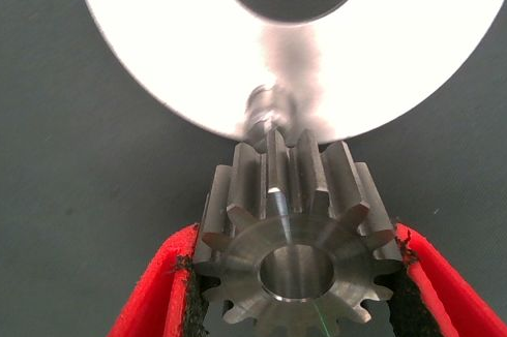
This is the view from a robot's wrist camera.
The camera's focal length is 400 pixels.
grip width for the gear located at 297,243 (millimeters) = 40
